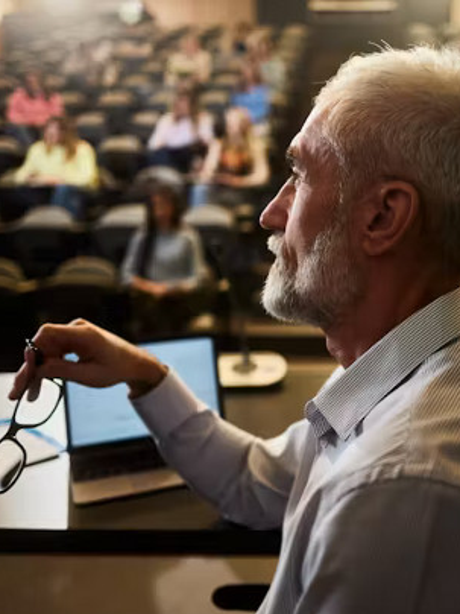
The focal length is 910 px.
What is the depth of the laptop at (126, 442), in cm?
162.7
